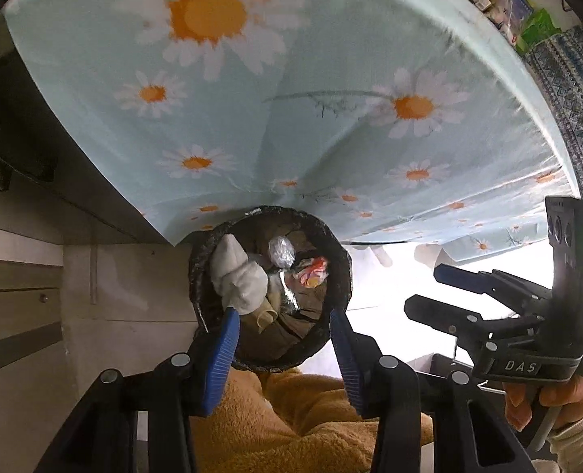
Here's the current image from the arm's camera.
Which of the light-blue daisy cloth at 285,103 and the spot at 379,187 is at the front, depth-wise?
The light-blue daisy cloth at 285,103
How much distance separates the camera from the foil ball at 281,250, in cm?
42.9 centimetres
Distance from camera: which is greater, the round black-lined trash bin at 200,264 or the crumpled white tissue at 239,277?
The crumpled white tissue
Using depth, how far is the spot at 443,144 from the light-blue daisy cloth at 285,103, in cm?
10.9 centimetres
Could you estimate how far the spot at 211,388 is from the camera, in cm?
6.8 centimetres
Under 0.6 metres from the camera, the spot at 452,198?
Yep
